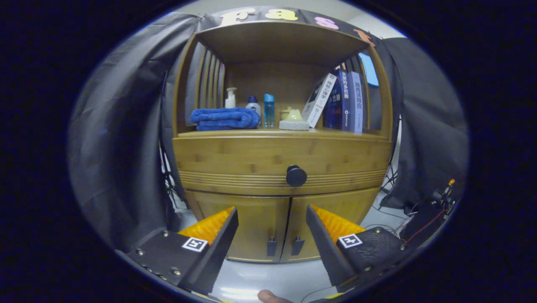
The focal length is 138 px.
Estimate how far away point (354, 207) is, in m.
0.31
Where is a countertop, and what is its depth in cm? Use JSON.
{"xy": [277, 134], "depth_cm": 26.1}
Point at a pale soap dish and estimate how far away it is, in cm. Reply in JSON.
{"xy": [293, 121], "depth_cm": 30.0}
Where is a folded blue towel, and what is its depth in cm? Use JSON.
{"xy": [225, 117], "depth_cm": 30.2}
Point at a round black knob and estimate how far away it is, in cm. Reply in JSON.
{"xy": [297, 176], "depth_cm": 23.8}
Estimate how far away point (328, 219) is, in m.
0.11
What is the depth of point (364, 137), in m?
0.26
